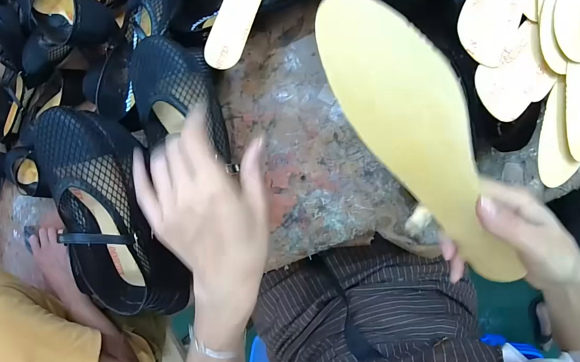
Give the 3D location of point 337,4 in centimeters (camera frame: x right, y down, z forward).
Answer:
(2.7, -10.2, 16.6)

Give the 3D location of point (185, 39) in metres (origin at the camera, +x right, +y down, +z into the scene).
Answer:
(-0.137, -0.185, 0.381)

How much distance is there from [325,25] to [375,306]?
35.8 cm

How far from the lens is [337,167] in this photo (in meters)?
0.402

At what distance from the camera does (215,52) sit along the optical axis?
0.366 meters

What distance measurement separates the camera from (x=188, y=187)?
0.711 ft

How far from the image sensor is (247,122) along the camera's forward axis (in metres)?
0.429

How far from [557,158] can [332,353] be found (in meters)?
0.349

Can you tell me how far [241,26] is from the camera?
0.352 metres

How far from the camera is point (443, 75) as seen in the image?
0.515ft

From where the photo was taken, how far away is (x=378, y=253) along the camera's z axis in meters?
0.461

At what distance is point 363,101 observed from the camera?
0.630 feet

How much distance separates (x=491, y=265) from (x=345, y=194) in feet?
0.690

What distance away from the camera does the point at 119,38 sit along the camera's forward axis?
0.382 m

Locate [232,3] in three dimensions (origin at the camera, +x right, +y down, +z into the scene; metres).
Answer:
(-0.071, -0.216, 0.349)
